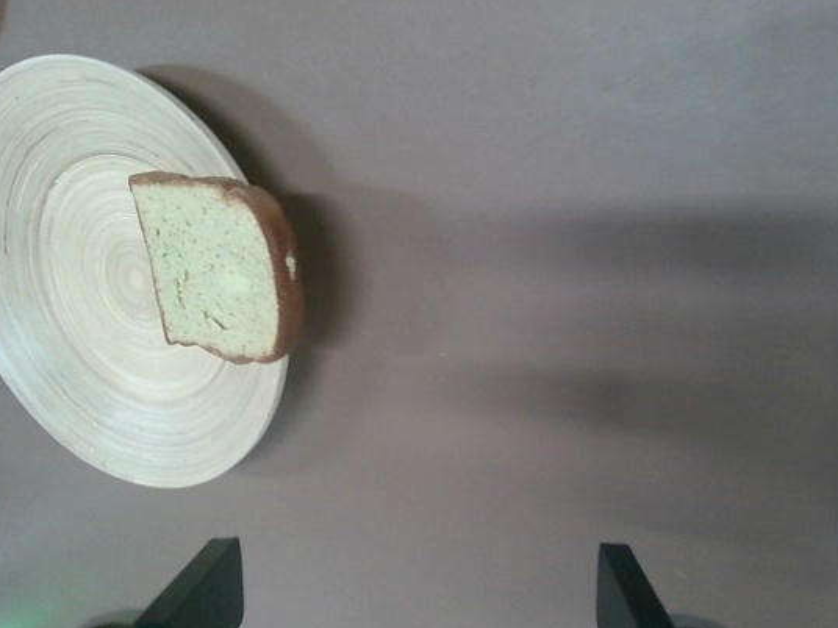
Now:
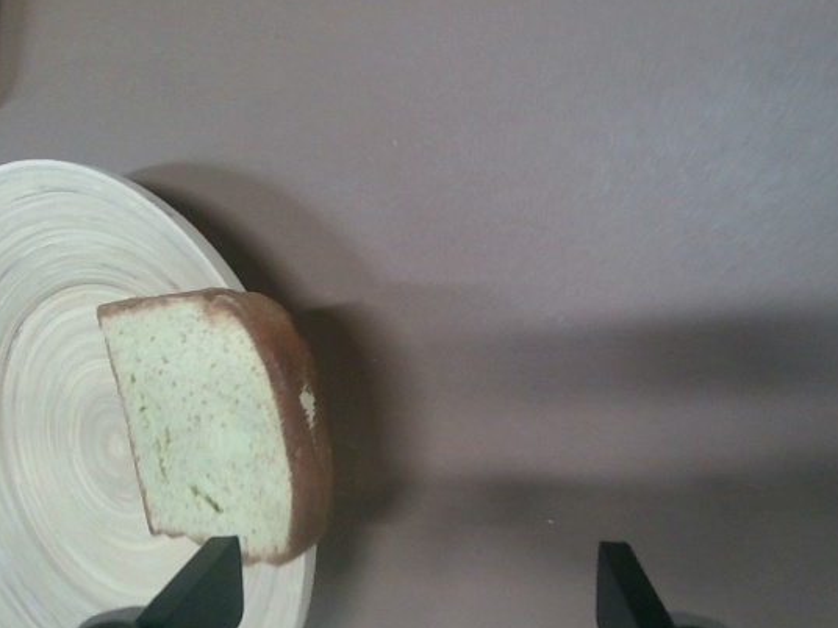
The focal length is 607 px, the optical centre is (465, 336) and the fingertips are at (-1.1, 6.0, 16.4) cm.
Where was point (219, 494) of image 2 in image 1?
[225, 317]
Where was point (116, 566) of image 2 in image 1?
[135, 366]
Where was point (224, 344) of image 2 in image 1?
[236, 220]
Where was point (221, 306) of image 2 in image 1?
[235, 195]
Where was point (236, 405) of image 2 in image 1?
[242, 260]
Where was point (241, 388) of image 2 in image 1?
[247, 249]
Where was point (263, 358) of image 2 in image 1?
[263, 232]
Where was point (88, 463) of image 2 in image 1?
[111, 290]
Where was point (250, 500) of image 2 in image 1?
[249, 322]
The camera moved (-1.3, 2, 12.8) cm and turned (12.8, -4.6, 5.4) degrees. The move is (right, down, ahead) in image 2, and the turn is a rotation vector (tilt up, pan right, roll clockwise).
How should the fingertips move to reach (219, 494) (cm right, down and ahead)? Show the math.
Match in image 1: (225, 317)
Lens distortion: small
Corrected for the turn = (225, 317) rotated by (-12.8, 4.6, -5.4) degrees = (281, 473)
Parallax in x = 281 - 219 = 62 px
Pixels from centre = 281 - 465 = -184 px
Depth = (focal length * move right - pixels from centre * move ahead) / parallax = (607 * (-1.3) - (-184) * 12.8) / 62 = (-789.1 - (-2355.2)) / 62 = 1566.1 / 62 = 25.3 cm
Right of the camera = (x - centre x) * depth / focal length = (219 - 465) * 25.3 / 607 = -10.3 cm
Down from the camera = (y - centre y) * depth / focal length = (494 - 336) * 25.3 / 607 = 6.6 cm
Offset = (right, down, depth) - fingertips = (-10.3, 6.6, 25.3) - (-1.1, 6.0, 16.4) = (-9.2, 0.6, 8.9) cm
Would closing now pinch that exact spot? no
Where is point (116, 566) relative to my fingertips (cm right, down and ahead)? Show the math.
Match in image 1: (135, 366)
Lens distortion: small
Corrected for the turn = (135, 366) rotated by (-12.8, 4.6, -5.4) degrees = (194, 531)
Parallax in x = 194 - 116 = 78 px
Pixels from centre = 194 - 465 = -271 px
Depth = (focal length * move right - pixels from centre * move ahead) / parallax = (607 * (-1.3) - (-271) * 12.8) / 78 = (-789.1 - (-3468.8)) / 78 = 2679.7 / 78 = 34.4 cm
Right of the camera: about -20.0 cm
Down from the camera: about 13.2 cm
Offset = (right, down, depth) - fingertips = (-20.0, 13.2, 34.4) - (-1.1, 6.0, 16.4) = (-18.9, 7.2, 18.0) cm
Would closing now pinch that exact spot? no
